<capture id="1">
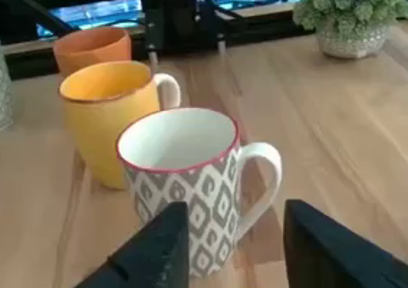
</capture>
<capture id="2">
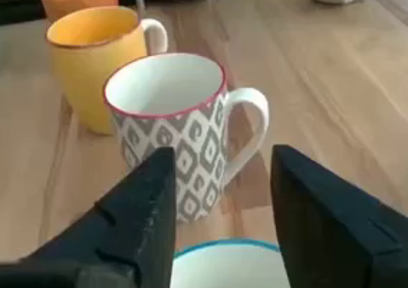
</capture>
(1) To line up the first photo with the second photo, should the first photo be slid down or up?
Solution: Up.
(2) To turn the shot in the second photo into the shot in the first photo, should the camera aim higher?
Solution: Yes.
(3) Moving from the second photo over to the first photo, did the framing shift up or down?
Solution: Up.
